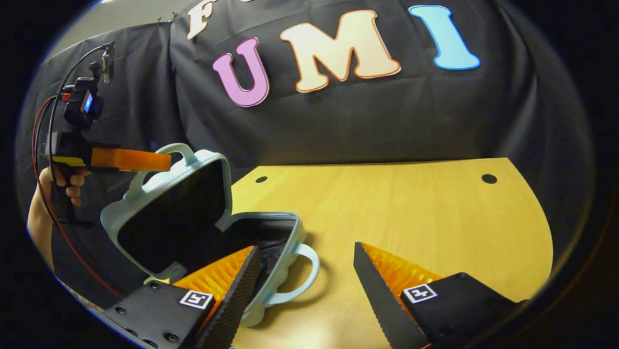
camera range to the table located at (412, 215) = 0.432 metres
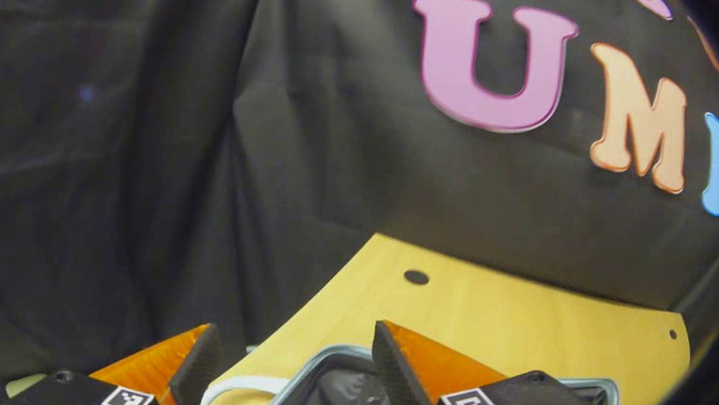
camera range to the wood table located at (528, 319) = 0.473 metres
